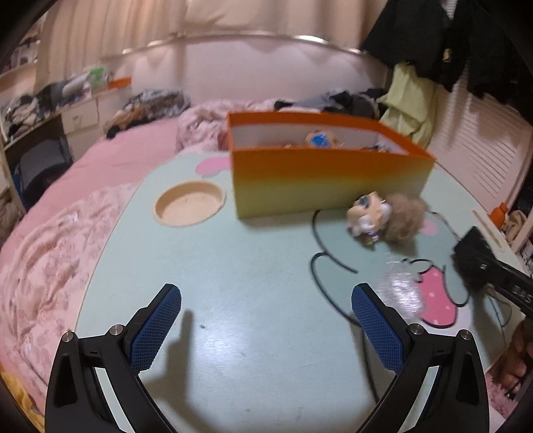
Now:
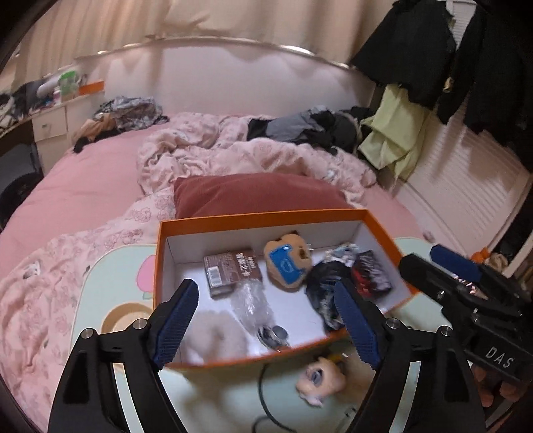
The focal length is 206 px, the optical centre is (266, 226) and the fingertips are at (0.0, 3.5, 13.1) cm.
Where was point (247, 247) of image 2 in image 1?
[292, 143]
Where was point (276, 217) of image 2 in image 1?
[313, 117]
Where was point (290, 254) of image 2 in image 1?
[326, 138]
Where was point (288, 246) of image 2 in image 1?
[324, 134]
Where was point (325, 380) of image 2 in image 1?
[372, 204]
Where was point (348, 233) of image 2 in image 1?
[370, 142]
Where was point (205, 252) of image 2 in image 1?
[260, 143]
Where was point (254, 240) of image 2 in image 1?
[297, 139]
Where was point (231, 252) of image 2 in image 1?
[281, 144]
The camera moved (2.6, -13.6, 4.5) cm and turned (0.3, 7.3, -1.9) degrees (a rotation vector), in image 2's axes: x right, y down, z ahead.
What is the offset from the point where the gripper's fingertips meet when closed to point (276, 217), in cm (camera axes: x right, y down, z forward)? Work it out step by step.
In image 1: (313, 117)
Lens distortion: too large to triangulate
Depth: about 20.9 cm
Right of the camera = (x - centre x) * depth / focal length = (276 - 266) * 20.9 / 206 = 1.0 cm
Down from the camera = (y - centre y) * depth / focal length = (217 - 226) * 20.9 / 206 = -0.9 cm
Offset = (right, down, depth) - fingertips = (1.0, -0.9, 20.9) - (0.0, 3.5, 13.1) = (1.0, -4.4, 7.8) cm
If I closed now, would that point be between the fingertips? no
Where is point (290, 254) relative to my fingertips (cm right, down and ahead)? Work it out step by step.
In image 1: (326, 138)
Lens distortion: too large to triangulate
Depth: about 20.1 cm
Right of the camera = (x - centre x) * depth / focal length = (290 - 266) * 20.1 / 206 = 2.3 cm
Down from the camera = (y - centre y) * depth / focal length = (254 - 226) * 20.1 / 206 = 2.7 cm
Offset = (right, down, depth) - fingertips = (2.3, 2.7, 20.1) - (0.0, 3.5, 13.1) = (2.3, -0.8, 7.0) cm
If I closed now, would that point be between the fingertips? no
